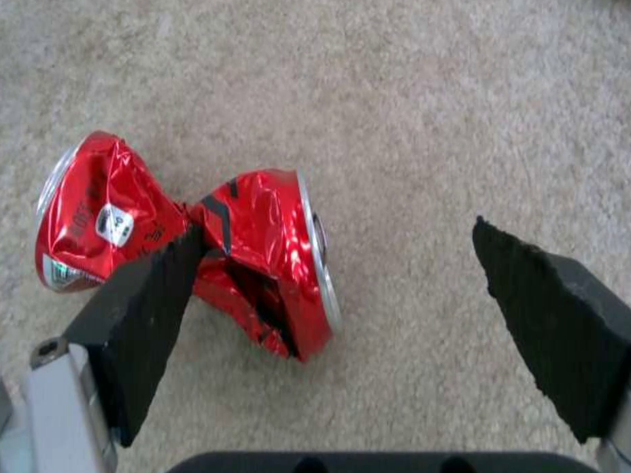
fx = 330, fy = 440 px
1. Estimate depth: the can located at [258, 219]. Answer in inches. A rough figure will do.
approx. 5 in
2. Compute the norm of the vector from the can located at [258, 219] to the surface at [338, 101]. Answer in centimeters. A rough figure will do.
approx. 9 cm
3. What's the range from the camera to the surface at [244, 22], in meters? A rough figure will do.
approx. 0.20 m
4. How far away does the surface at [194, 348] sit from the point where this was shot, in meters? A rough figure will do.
approx. 0.15 m
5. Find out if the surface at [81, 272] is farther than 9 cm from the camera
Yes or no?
yes
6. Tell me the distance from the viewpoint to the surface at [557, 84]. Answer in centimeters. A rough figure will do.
approx. 18 cm
